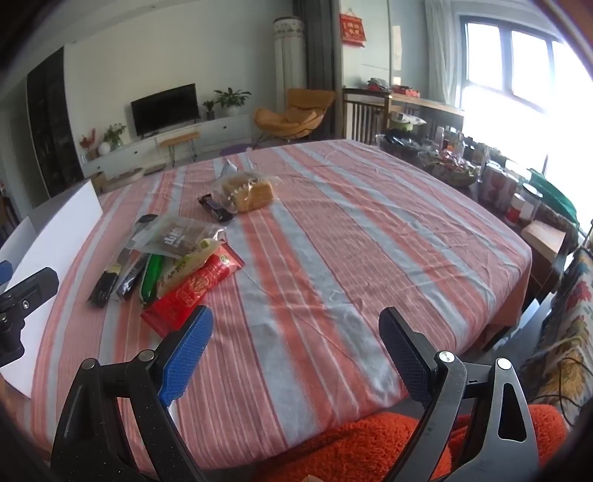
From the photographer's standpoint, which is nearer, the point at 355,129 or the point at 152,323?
the point at 152,323

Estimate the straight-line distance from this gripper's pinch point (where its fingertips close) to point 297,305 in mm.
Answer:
112

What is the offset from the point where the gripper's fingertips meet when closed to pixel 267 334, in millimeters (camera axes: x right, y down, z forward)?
(-26, 51, 82)

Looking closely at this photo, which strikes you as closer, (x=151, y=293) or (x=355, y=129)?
(x=151, y=293)

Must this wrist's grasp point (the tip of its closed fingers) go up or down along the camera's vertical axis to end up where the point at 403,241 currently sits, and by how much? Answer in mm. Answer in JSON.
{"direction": "up", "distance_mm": 42}

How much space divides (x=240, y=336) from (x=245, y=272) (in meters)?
0.091

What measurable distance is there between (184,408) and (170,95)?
3158 millimetres

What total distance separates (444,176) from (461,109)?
107.73 inches

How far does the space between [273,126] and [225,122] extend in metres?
0.999

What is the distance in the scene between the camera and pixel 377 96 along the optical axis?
1.696 m

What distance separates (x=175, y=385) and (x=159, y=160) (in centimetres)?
304.9

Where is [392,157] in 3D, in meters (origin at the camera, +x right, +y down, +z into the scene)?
(0.310, -0.277, 0.634)

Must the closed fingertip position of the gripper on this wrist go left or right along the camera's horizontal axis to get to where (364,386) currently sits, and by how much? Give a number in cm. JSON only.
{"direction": "right", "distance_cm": 6.1}

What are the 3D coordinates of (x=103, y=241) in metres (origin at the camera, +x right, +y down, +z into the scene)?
(-0.389, -0.009, 0.350)

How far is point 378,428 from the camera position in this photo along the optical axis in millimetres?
124

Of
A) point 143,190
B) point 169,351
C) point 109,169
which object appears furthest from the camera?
point 109,169

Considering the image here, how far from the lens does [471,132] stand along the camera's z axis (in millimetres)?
2104

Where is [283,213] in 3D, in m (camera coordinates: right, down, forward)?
(-0.017, -0.055, 0.387)

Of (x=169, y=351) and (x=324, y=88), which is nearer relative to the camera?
(x=169, y=351)

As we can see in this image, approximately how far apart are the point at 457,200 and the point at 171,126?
3.075 m

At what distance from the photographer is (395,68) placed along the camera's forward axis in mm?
2147

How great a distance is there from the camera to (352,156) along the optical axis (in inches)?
24.67

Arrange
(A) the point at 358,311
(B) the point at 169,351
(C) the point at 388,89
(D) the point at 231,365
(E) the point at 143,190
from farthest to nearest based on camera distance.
(C) the point at 388,89
(E) the point at 143,190
(A) the point at 358,311
(D) the point at 231,365
(B) the point at 169,351

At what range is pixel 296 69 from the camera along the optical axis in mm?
2212

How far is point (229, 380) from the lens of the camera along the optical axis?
0.568 feet

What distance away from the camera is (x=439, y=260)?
0.916 ft

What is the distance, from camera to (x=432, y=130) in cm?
248.7
